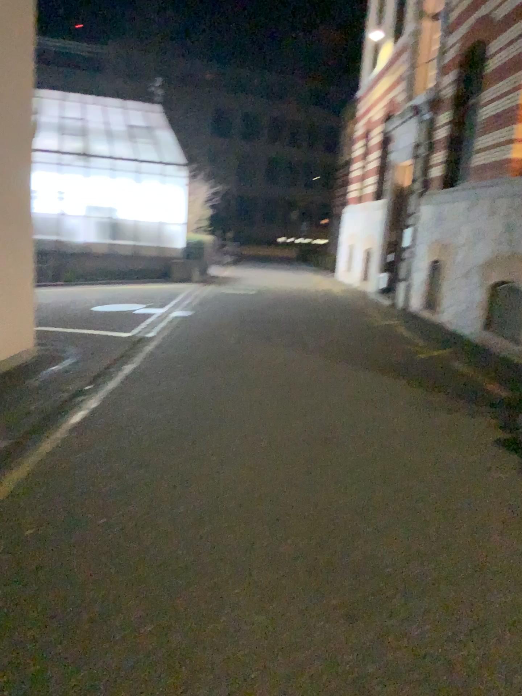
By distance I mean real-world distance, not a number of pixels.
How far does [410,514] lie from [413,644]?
3.60 feet

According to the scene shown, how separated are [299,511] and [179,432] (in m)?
1.46

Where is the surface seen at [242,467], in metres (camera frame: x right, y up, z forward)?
(-0.12, -0.83, 3.74)

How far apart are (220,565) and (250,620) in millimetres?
391

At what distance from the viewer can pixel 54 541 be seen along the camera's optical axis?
277 cm

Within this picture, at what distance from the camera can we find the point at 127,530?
9.47 feet

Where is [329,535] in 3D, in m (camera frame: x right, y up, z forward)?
(0.35, -0.99, 2.93)

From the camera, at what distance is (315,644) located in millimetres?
2139

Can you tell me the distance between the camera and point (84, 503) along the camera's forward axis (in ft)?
10.3

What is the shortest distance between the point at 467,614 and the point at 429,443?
2091 millimetres

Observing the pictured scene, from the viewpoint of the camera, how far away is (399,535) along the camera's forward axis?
2.97 meters

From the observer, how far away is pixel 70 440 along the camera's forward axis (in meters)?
4.05

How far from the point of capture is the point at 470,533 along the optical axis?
3.04 meters

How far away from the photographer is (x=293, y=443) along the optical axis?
4234mm

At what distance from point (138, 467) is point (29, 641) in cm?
159

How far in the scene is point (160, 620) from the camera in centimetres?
223

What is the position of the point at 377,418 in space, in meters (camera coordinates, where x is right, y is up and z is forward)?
(1.00, -0.66, 4.88)
